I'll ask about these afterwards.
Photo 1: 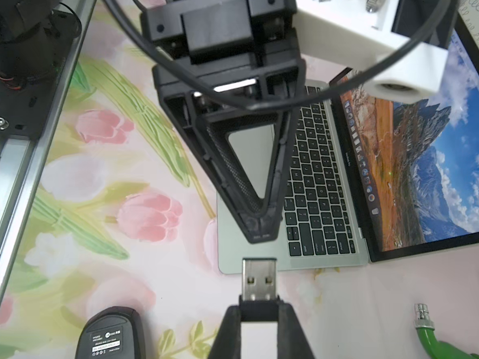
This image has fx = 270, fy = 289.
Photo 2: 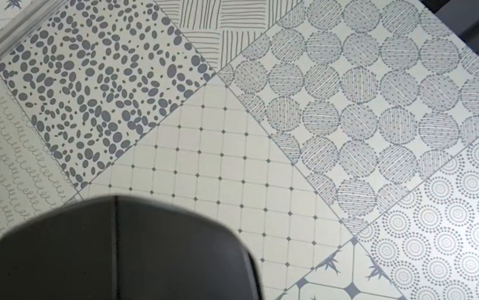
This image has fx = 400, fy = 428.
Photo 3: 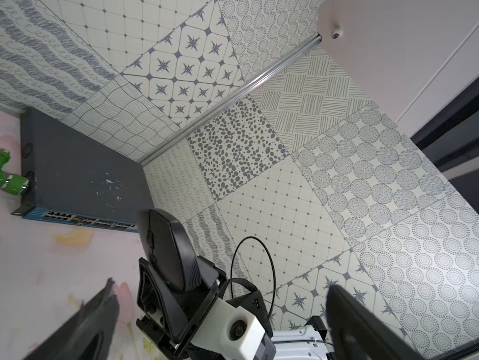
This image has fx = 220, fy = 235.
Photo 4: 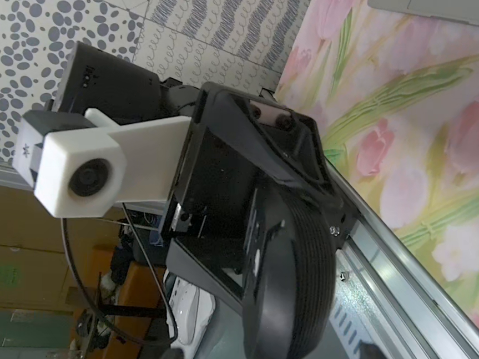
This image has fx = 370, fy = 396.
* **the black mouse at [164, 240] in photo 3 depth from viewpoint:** 188 mm
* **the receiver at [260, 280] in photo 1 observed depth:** 96 mm
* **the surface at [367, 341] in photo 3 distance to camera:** 76 mm
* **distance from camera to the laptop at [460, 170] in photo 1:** 299 mm
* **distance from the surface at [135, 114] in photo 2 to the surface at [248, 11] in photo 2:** 277 mm
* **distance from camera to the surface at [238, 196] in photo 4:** 237 mm
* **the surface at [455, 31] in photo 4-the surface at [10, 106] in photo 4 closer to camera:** the surface at [455, 31] in photo 4
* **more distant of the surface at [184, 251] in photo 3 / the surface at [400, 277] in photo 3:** the surface at [400, 277] in photo 3
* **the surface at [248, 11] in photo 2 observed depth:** 795 mm
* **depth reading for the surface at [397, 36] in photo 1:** 122 mm
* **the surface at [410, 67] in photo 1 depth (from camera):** 122 mm
